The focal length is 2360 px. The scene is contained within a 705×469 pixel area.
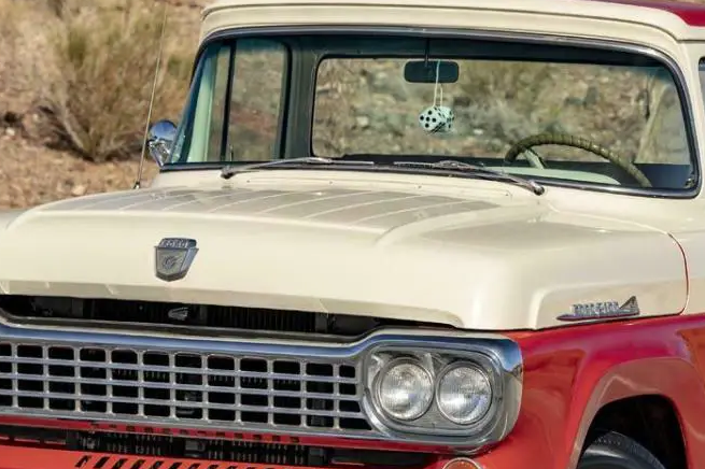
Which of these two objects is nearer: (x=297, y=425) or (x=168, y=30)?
(x=297, y=425)

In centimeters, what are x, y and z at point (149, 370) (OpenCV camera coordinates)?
(-57, 38, 668)

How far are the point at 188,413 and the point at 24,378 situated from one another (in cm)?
50

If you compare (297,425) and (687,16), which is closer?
(297,425)

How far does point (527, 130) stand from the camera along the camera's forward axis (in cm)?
806

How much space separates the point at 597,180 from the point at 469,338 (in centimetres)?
166

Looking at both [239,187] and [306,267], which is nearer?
[306,267]

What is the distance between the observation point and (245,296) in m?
6.51

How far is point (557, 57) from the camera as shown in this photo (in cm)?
800

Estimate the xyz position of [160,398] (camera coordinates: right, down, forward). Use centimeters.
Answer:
(-54, 46, 666)

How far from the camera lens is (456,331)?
249 inches

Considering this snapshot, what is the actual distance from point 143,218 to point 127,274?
0.28m

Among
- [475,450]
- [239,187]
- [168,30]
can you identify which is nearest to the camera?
[475,450]

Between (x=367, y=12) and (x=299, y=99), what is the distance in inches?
17.0

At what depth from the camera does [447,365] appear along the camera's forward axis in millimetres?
6307

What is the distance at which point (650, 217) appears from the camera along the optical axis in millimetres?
7634

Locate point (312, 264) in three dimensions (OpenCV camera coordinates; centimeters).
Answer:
(-11, 8, 647)

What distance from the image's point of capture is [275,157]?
832 centimetres

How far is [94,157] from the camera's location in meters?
21.6

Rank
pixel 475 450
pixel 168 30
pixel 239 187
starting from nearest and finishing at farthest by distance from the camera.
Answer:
pixel 475 450 < pixel 239 187 < pixel 168 30

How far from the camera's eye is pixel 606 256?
683 cm

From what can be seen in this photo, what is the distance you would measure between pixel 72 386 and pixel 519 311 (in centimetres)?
133

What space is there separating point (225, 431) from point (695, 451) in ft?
5.02
